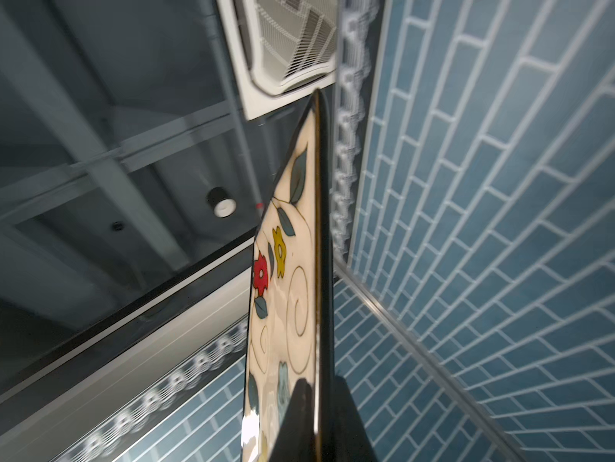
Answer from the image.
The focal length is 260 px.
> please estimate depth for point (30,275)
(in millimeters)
1550 millimeters.
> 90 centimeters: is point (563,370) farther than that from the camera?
No.
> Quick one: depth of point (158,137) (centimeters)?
157.5 centimeters.
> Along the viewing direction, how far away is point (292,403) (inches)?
3.0 inches.
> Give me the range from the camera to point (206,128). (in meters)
1.690 meters.
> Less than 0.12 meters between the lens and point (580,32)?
No.
